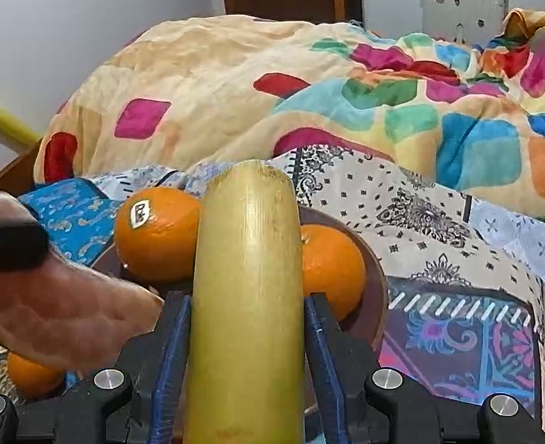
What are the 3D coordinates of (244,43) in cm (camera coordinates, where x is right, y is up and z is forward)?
(-5.5, 38.2, 79.2)

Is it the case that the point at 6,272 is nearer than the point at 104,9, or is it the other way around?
the point at 6,272

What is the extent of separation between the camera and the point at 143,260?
0.765 ft

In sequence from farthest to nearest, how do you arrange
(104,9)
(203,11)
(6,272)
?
(203,11) > (104,9) > (6,272)

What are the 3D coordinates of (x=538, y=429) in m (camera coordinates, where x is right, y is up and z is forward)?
(0.054, -0.041, 0.058)

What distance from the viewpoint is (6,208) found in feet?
0.41

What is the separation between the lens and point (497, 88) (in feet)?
1.89

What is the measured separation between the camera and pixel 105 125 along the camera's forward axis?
63.7 centimetres

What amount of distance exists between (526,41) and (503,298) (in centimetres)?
88.9

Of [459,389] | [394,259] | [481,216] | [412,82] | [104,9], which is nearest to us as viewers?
[459,389]

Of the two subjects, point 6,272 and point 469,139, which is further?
point 469,139

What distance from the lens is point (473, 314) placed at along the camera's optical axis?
21.6cm

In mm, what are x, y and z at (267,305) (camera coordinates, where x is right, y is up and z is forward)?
(-1, -22, 105)

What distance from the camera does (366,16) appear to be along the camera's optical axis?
1.75 m

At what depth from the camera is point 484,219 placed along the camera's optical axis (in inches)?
15.56

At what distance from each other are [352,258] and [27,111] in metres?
1.51

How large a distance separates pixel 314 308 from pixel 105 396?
6.2cm

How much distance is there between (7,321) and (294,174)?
328 mm

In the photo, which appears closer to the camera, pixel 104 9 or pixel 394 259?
pixel 394 259

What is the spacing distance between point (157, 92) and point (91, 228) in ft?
1.25

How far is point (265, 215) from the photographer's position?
12.2 cm

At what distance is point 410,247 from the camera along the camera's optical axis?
0.26 m

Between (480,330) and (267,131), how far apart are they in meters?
0.34
